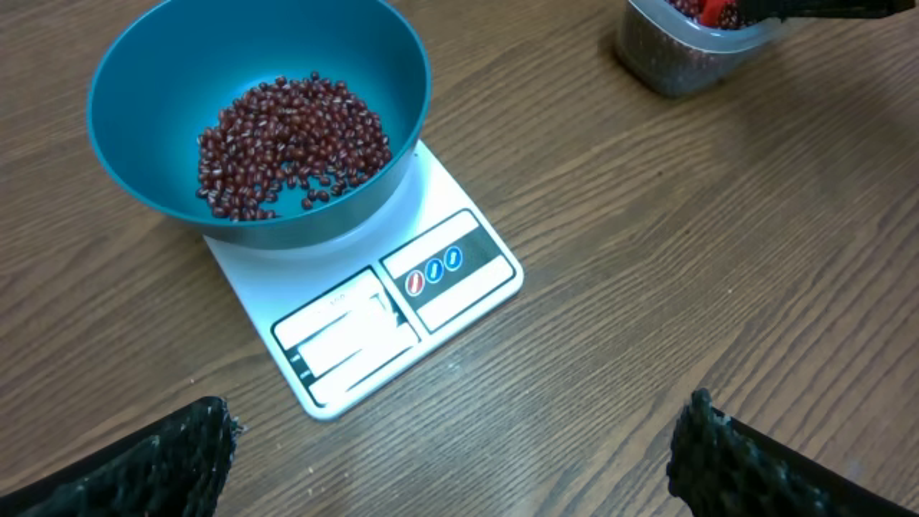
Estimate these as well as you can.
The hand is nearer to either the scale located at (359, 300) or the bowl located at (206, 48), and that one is the scale.
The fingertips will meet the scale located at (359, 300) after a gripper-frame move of 2.3 inches left, 2.8 inches down and 6.5 inches forward.
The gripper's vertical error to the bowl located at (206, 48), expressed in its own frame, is 2.5 inches up.
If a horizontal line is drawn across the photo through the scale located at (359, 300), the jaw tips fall below it.
